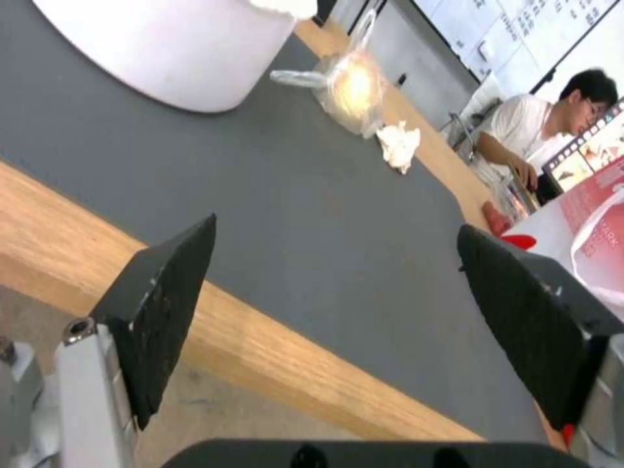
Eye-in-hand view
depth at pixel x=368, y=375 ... 236 mm.
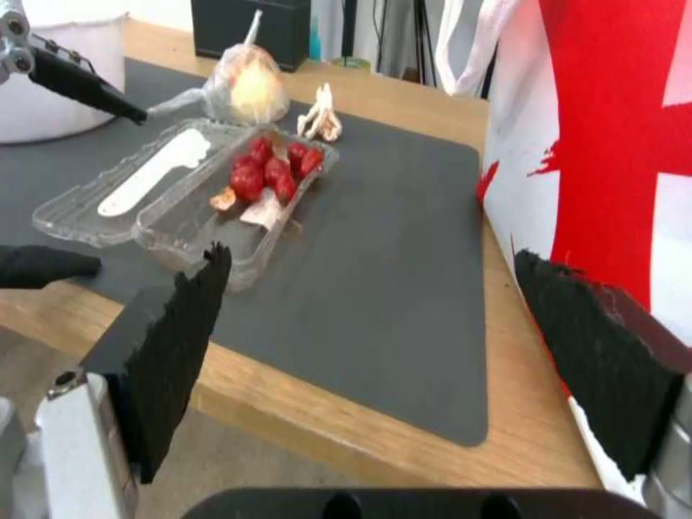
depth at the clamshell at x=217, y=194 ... 353 mm.
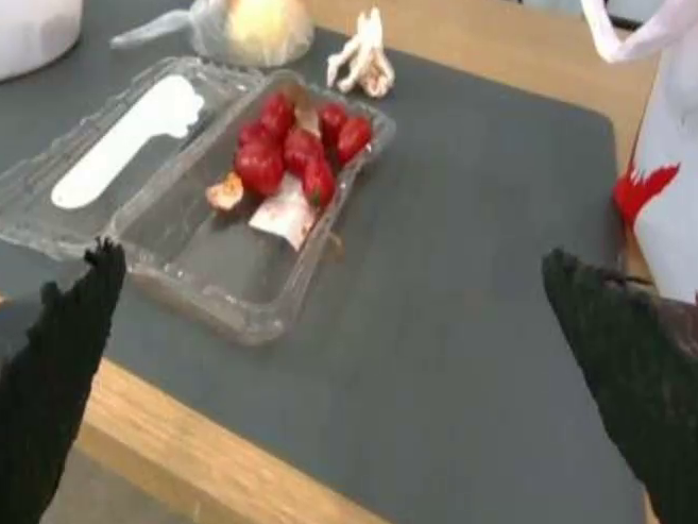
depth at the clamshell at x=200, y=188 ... 335 mm.
